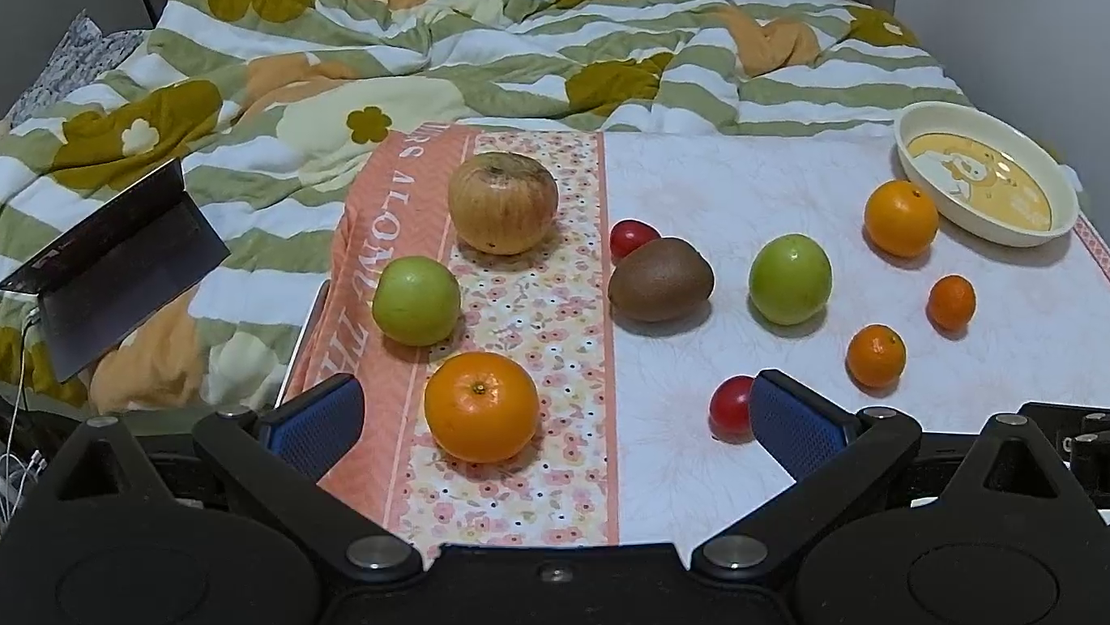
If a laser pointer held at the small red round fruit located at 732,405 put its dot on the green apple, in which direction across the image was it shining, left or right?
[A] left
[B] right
A
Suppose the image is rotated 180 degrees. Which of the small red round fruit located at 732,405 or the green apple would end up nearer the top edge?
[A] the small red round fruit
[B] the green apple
A
